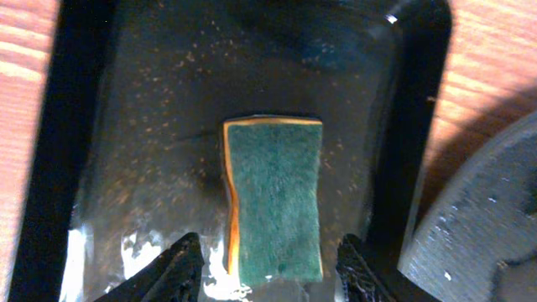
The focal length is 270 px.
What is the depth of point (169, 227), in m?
0.164
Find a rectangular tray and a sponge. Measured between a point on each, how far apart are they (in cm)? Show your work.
Rectangular tray: pixel (126, 126), depth ~ 15.8 cm
Sponge: pixel (275, 197), depth ~ 14.3 cm
Gap in the image plane ~ 9.5 cm
Depth gap = 15.8 - 14.3 = 1.5 cm
Total distance = sqrt(gap in the image plane**2 + depth gap**2) = sqrt(9.5**2 + 1.5**2) = 9.6 cm
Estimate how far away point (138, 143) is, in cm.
15.9
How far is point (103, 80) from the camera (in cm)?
15.2
